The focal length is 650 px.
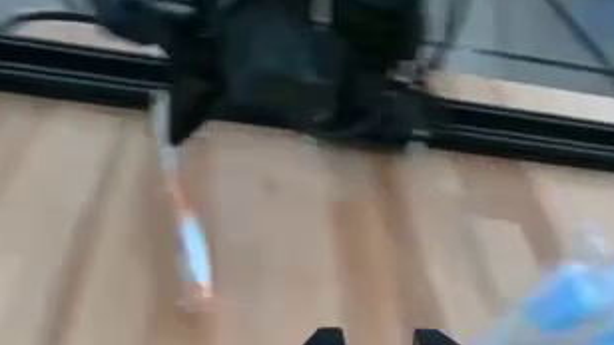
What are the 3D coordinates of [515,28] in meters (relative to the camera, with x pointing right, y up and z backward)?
(1.113, 0.757, -3.527)

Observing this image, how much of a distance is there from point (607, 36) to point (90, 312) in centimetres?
383.1

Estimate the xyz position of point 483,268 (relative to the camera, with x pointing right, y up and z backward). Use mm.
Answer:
(144, -78, -518)

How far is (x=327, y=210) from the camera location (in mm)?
543

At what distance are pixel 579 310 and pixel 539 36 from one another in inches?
139.14

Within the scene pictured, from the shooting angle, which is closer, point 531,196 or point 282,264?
point 282,264

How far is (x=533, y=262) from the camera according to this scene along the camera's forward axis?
53.8 centimetres

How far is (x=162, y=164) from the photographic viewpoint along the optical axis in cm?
55.0

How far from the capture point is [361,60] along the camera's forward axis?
0.605 metres

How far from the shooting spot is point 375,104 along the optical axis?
0.626 m

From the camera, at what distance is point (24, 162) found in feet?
1.701

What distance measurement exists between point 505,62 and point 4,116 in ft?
9.465

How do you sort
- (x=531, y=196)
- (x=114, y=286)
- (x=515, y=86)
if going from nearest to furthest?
1. (x=114, y=286)
2. (x=531, y=196)
3. (x=515, y=86)

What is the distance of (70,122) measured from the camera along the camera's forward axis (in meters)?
0.575

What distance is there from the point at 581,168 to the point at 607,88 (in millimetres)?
2740

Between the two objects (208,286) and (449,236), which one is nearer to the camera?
(208,286)

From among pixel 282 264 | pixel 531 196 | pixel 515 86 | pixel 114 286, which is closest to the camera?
pixel 114 286

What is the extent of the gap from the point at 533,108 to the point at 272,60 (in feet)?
1.451

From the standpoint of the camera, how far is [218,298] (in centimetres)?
44.0

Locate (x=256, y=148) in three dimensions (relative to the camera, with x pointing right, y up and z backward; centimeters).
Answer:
(-4.6, 2.0, -59.5)

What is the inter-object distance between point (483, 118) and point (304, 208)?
0.261 meters

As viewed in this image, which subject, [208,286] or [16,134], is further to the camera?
[16,134]

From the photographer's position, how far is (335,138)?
0.635 metres
